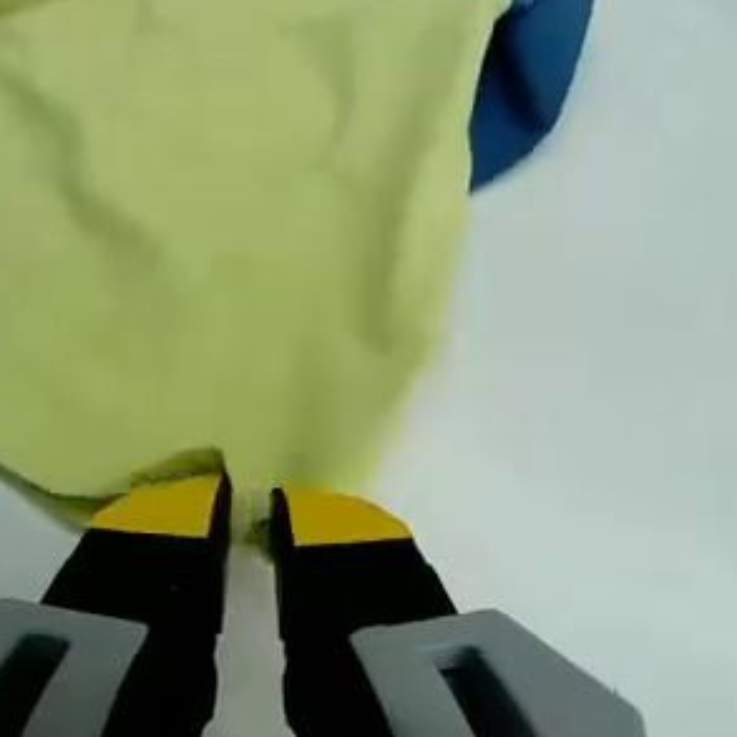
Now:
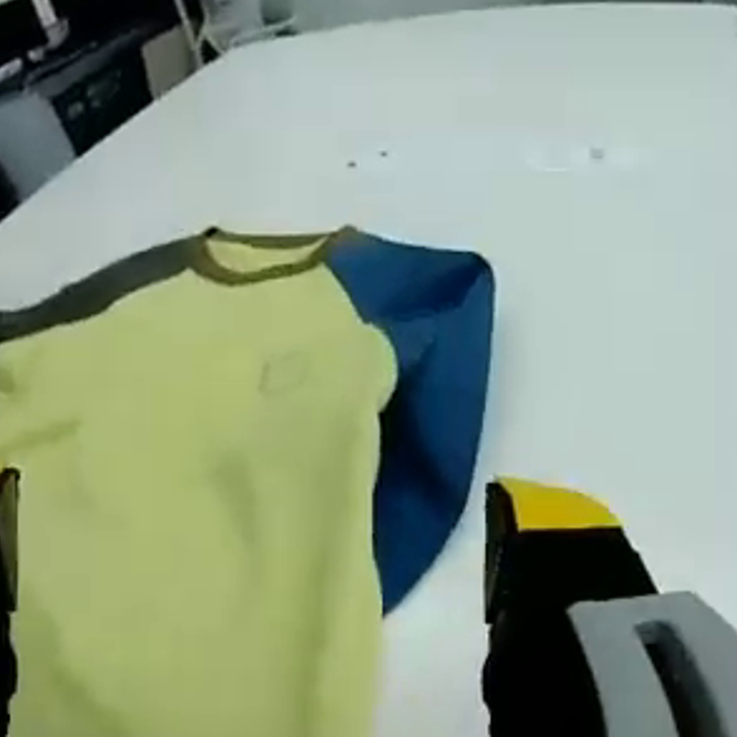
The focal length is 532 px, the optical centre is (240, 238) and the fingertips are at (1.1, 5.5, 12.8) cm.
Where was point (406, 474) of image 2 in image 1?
[498, 86]
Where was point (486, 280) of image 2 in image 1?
out of view
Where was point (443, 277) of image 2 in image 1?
out of view
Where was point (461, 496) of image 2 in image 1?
[547, 123]
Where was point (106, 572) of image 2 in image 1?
[160, 84]
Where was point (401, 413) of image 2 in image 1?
[503, 37]
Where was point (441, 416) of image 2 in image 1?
[540, 54]
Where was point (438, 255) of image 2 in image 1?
out of view
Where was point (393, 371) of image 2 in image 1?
[504, 0]
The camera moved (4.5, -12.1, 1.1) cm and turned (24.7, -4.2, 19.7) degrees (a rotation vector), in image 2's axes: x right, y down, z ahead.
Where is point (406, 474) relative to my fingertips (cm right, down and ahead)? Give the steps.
Same point in image 1: (498, 86)
Lens distortion: too large to triangulate
Depth by eye ≈ 21.4 cm
Right of the camera ≈ 7.4 cm
Down from the camera ≈ 10.6 cm
From the fingertips = (right, down, depth) − fingertips = (7.4, 10.6, 21.4) − (1.1, 5.5, 12.8) = (6.3, 5.1, 8.6) cm
Between the fingers? no
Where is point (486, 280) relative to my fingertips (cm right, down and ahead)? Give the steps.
Same point in image 1: out of view, so can't triangulate
Depth by eye ≈ 26.1 cm
Right of the camera ≈ 13.1 cm
Down from the camera ≈ 2.2 cm
From the fingertips = (right, down, depth) − fingertips = (13.1, 2.2, 26.1) − (1.1, 5.5, 12.8) = (12.0, -3.3, 13.3) cm
Between the fingers? no
